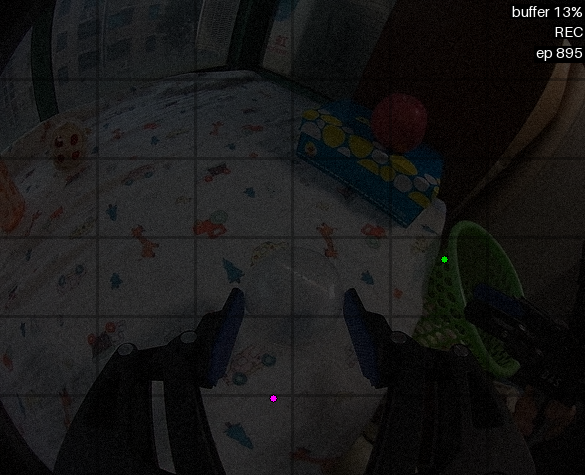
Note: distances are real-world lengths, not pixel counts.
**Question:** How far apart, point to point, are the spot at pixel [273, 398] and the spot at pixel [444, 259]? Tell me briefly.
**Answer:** About 0.285 metres.

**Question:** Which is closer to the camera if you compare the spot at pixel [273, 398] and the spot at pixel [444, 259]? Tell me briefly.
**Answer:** That would be the spot at pixel [273, 398].

